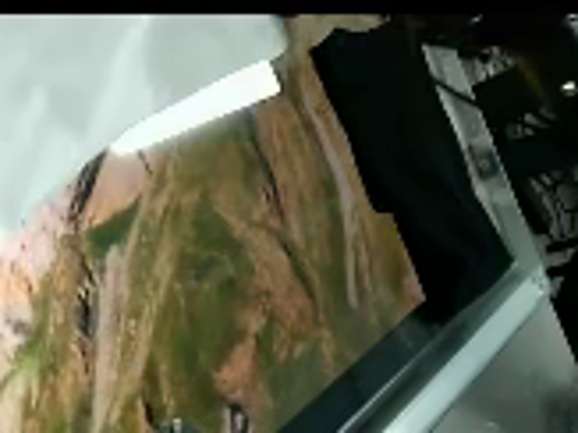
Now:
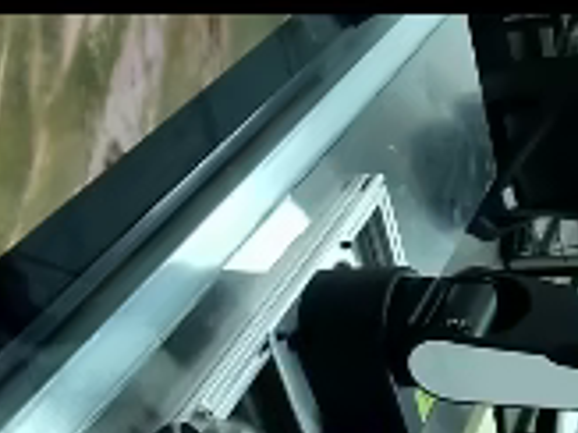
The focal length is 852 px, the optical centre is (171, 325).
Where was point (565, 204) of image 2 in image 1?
out of view
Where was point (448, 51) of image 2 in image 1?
[539, 341]
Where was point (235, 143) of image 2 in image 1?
[351, 430]
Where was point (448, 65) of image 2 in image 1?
[541, 352]
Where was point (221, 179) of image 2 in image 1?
out of view
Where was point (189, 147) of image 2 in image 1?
out of view
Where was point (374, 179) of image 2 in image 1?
out of view
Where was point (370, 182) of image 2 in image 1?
out of view
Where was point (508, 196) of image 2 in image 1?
out of view
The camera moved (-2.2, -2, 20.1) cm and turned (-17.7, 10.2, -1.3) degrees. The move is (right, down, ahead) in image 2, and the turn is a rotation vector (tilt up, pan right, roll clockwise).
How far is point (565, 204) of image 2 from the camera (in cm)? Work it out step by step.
Match in image 1: out of view, so can't triangulate
Estimated depth ≈ 173.1 cm
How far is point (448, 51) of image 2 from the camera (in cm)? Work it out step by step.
Match in image 1: (539, 341)
Lens distortion: small
Corrected for the turn = (539, 341) rotated by (17.7, -10.2, 1.3) degrees = (383, 84)
Parallax in x = 383 - 448 = -65 px
Pixels from centre = 383 - 171 = 212 px
Depth = (focal length · move right - pixels from centre · move ahead) / parallax = (852 · (-2.2) - 212 · 20.1) / (-65) = (-1874.4 - 4261.2) / (-65) = -6135.6 / (-65) = 94.4 cm
